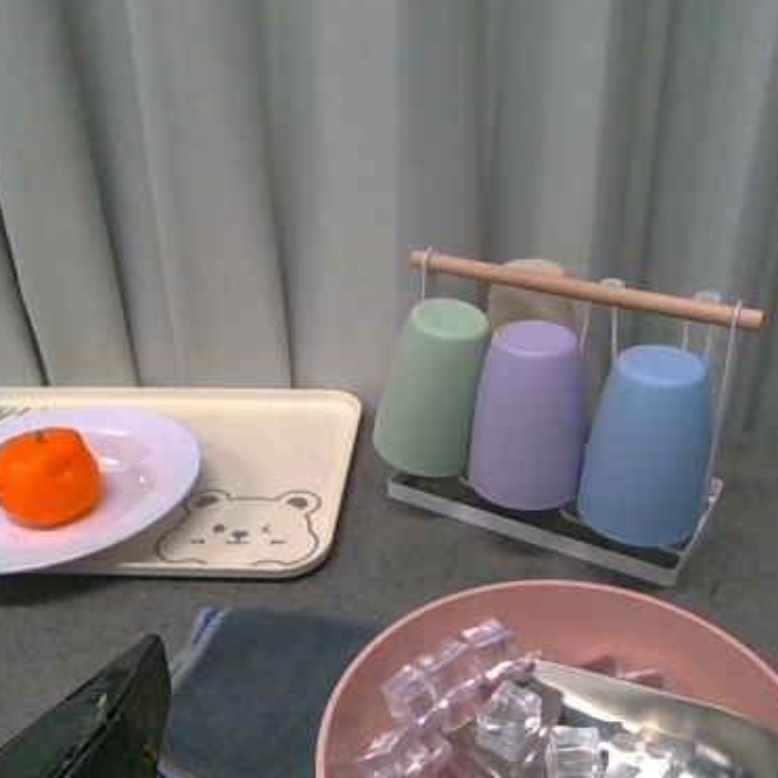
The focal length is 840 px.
Is the gap between the fingertips and the metal spoon smaller than 50 centimeters?
A. Yes
B. No
A

